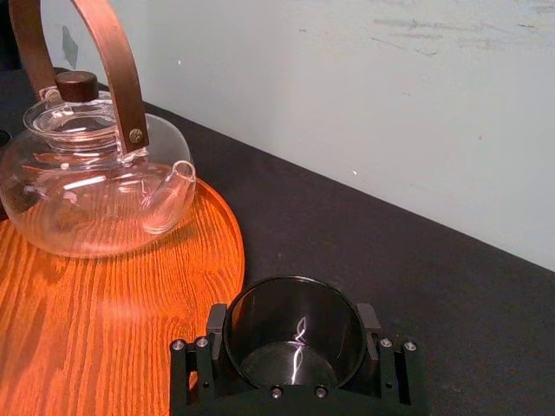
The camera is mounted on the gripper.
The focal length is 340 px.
closest to lens, pixel (304, 93) or pixel (448, 174):
pixel (448, 174)
depth reading for pixel (429, 68) (inches):
11.1
distance from camera to pixel (264, 129) (inches):
16.8
